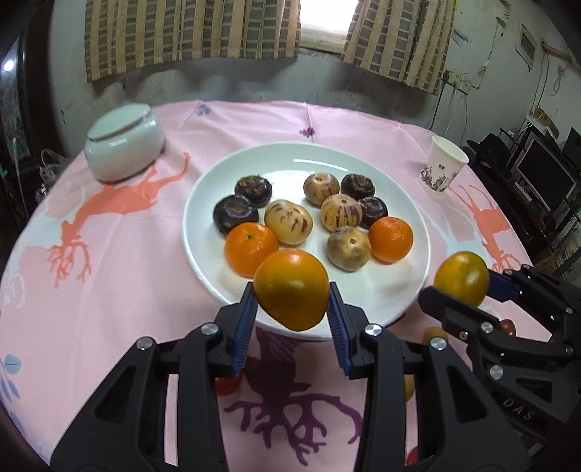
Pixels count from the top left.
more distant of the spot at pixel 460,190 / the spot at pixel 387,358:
The spot at pixel 460,190
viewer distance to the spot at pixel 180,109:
15.5 in
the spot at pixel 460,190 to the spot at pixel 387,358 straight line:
16.8 in
